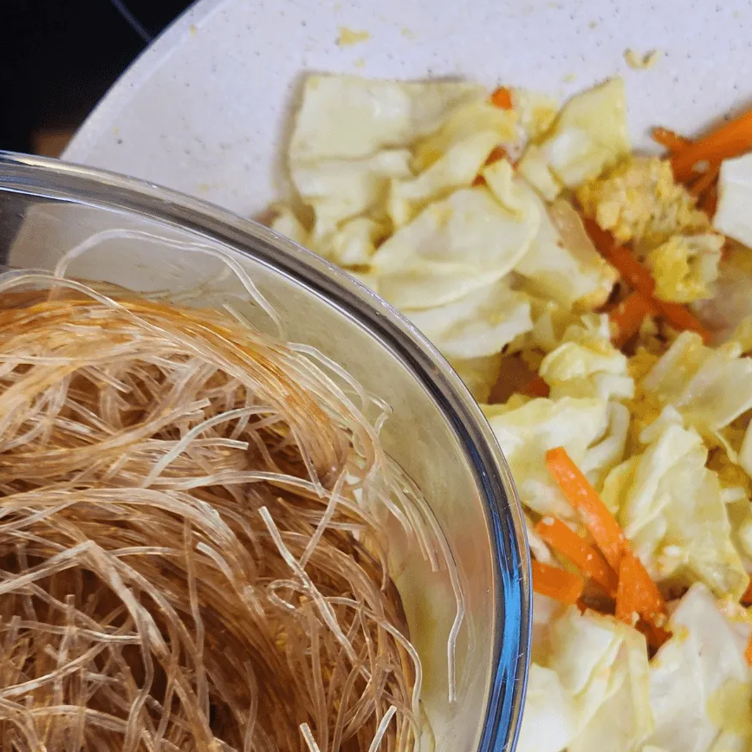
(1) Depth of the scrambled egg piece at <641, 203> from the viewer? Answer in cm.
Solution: 31.1 centimetres
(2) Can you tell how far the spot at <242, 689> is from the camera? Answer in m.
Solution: 0.253 metres
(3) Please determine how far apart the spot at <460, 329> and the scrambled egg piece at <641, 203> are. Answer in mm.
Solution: 50 millimetres
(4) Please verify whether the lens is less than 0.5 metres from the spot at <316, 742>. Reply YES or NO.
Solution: YES
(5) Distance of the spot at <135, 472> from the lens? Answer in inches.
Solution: 9.5 inches
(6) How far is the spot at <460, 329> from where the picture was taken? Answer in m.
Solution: 0.313 metres
